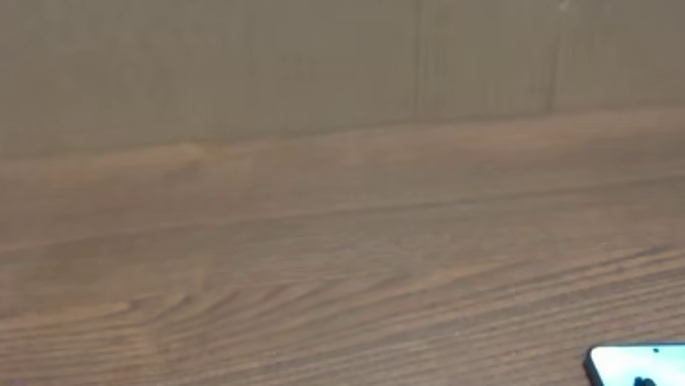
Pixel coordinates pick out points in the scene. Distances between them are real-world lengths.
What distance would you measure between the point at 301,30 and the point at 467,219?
0.814ft

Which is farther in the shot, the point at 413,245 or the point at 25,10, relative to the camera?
the point at 25,10

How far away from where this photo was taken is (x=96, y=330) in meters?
0.368

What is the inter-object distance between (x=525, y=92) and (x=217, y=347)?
1.427 feet

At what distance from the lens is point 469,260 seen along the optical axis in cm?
42.0

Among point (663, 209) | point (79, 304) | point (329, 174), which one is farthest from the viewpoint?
point (329, 174)

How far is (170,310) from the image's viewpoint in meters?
0.383

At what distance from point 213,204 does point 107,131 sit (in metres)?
0.175

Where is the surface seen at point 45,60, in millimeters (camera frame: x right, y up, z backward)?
(-277, 123, -564)

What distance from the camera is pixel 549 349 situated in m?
0.340

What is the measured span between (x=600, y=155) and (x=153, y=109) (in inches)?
16.70

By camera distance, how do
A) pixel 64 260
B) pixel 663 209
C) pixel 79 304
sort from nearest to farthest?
pixel 79 304
pixel 64 260
pixel 663 209

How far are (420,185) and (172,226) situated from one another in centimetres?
20.6

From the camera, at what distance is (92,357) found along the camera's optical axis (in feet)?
1.141

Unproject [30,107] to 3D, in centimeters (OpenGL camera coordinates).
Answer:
(-30.0, 8.2, -58.0)

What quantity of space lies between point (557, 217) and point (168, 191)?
32.1 centimetres

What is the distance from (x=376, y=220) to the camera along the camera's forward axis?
0.469 m

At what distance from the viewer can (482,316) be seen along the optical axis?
1.206ft

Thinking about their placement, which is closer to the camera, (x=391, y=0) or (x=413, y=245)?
(x=413, y=245)

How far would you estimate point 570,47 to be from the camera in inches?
24.45

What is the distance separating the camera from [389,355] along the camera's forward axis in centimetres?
34.1

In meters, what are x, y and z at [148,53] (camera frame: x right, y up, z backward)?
(-0.183, 0.131, -0.572)

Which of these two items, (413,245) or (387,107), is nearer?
(413,245)
